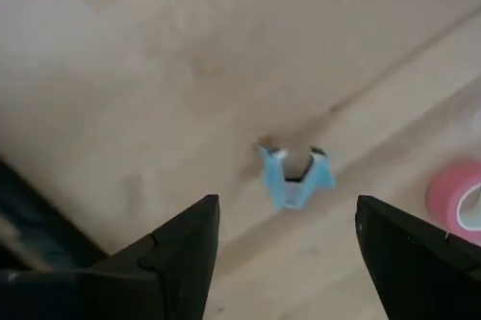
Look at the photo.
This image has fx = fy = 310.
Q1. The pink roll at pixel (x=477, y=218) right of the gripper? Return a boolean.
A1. true

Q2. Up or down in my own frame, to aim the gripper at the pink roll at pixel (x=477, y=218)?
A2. down

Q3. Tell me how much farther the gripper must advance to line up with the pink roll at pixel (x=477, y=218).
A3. 115 mm

